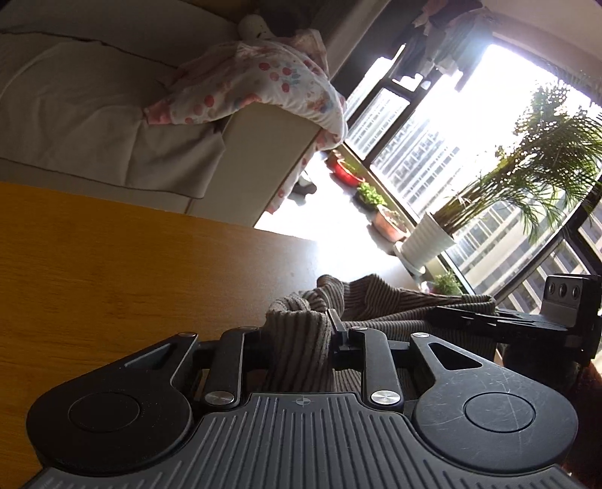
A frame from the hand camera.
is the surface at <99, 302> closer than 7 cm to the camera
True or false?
false

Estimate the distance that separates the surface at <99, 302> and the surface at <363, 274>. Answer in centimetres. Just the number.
31.8

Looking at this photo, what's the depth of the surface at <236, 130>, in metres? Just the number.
0.615

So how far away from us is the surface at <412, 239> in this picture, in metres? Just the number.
1.948

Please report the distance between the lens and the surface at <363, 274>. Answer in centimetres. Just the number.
38.0

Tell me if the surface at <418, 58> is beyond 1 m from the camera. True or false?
true

